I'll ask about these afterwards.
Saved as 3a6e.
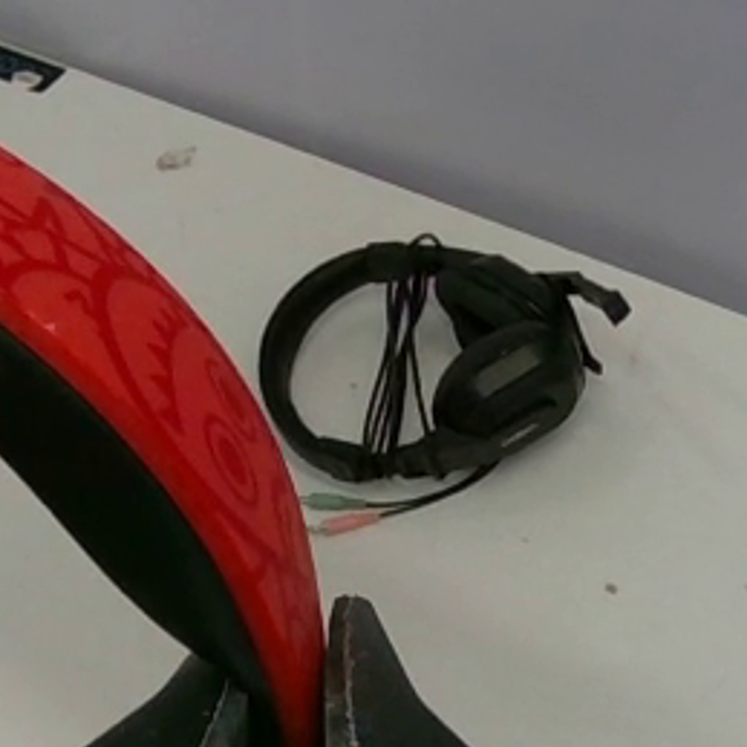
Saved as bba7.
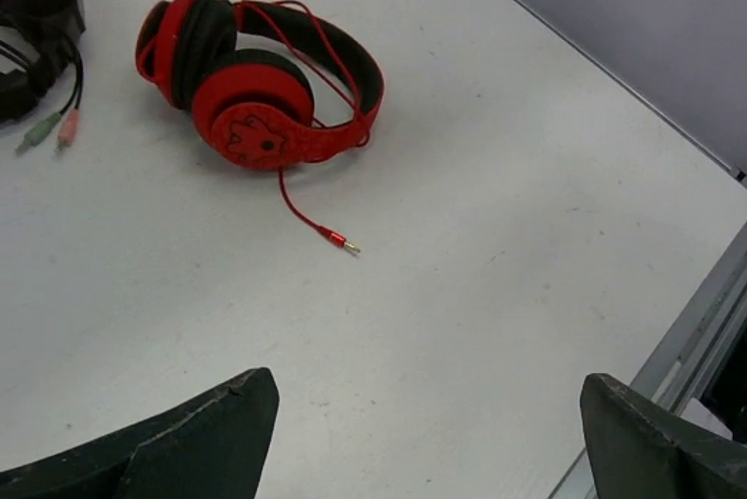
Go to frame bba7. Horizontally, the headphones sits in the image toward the left.
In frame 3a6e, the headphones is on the right.
